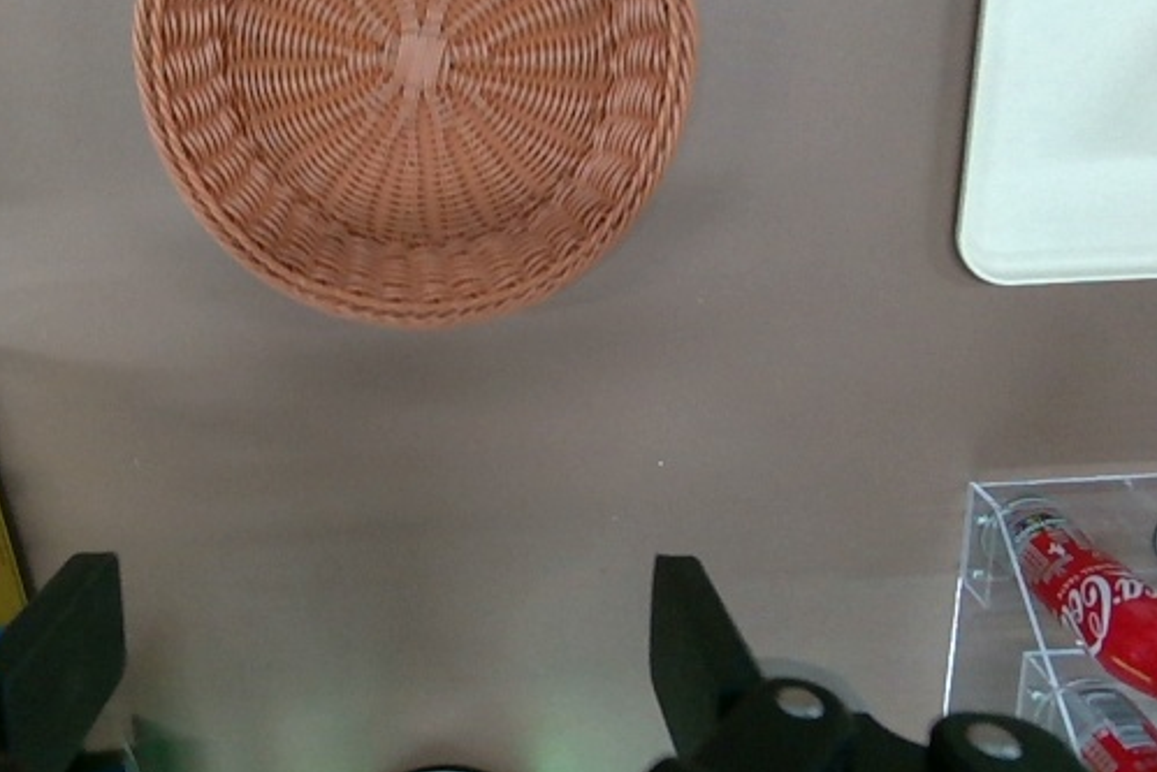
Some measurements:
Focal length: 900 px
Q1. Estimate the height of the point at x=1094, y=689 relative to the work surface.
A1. It's 9.0 centimetres up.

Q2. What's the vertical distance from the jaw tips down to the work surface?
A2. The drop is 39.4 centimetres.

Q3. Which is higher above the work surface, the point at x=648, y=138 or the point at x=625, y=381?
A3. It's the point at x=648, y=138.

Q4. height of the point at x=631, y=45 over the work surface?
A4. Its height is 2.7 centimetres.

